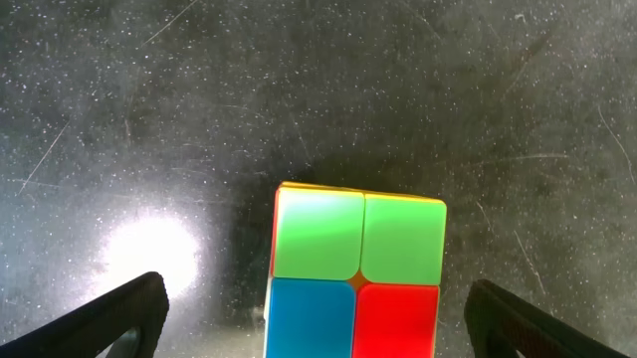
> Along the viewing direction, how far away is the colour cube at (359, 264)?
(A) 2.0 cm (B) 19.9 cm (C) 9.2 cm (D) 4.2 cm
(C) 9.2 cm
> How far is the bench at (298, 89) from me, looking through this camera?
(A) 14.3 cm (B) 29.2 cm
(A) 14.3 cm
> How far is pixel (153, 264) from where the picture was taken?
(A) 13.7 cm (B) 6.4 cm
(A) 13.7 cm
